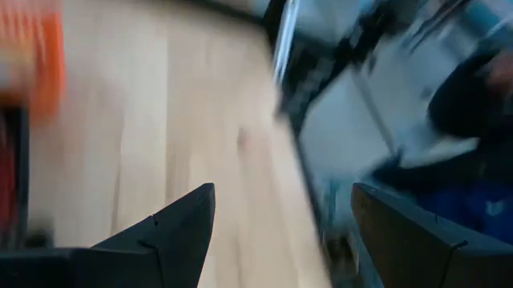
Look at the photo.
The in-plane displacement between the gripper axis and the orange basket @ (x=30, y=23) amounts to 25 cm left and 8 cm up.
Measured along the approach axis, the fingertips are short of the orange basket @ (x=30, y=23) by 20 cm.
